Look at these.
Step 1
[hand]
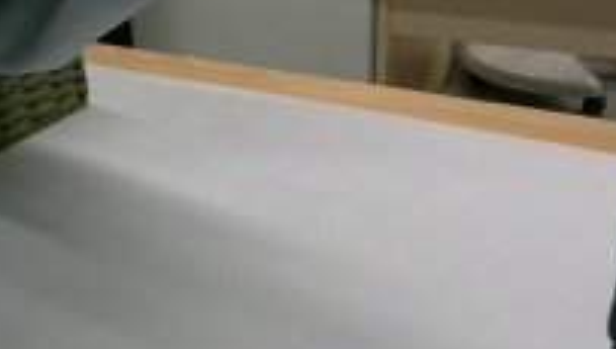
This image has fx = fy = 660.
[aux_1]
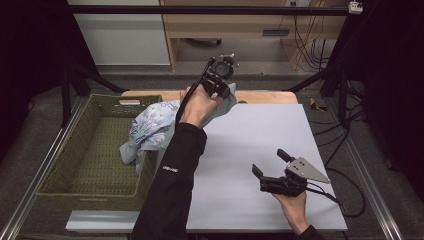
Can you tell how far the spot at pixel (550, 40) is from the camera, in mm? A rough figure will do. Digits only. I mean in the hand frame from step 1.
1443
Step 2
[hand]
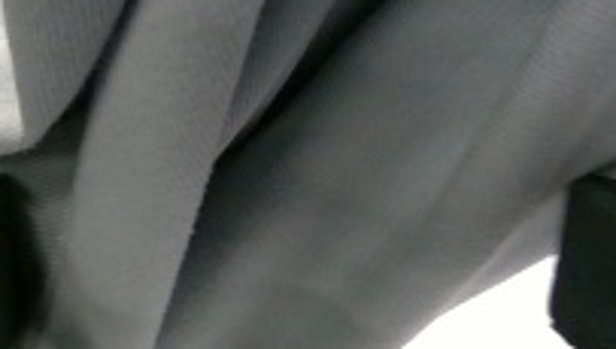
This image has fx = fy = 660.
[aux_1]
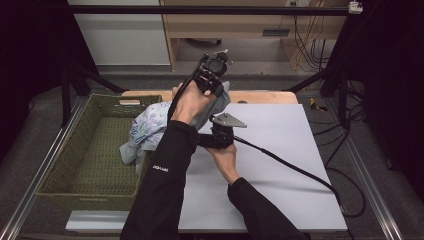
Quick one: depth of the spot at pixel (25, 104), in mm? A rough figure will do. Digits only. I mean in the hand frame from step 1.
443
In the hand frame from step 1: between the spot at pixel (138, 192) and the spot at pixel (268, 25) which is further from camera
spot at pixel (268, 25)
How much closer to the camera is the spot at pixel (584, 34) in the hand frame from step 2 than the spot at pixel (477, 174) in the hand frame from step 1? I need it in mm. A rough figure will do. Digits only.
311
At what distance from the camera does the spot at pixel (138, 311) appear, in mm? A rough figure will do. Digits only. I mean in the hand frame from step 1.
293
